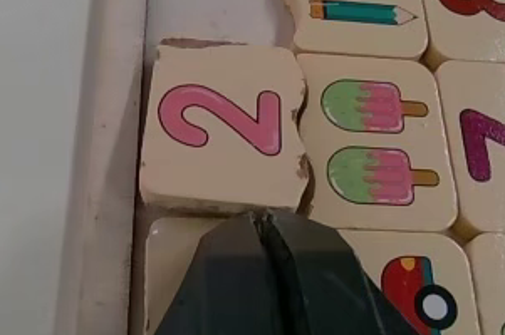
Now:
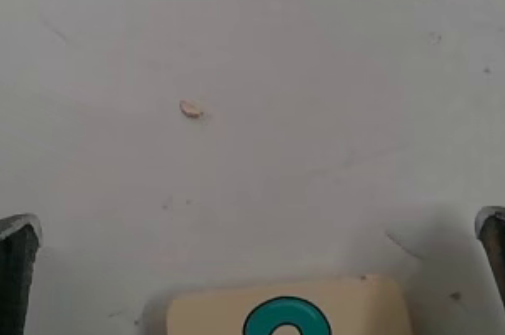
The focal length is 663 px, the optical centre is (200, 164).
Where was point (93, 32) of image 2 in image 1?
out of view
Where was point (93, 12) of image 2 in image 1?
out of view
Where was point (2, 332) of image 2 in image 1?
on the gripper
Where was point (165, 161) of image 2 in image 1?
out of view
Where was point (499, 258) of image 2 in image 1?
on the gripper
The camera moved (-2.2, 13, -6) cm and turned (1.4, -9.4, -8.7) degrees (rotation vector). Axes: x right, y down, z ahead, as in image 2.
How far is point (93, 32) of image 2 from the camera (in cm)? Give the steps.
In image 1: out of view, so can't triangulate
Depth ≈ 12.4 cm
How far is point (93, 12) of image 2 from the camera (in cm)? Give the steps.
In image 1: out of view, so can't triangulate
Depth ≈ 12.7 cm
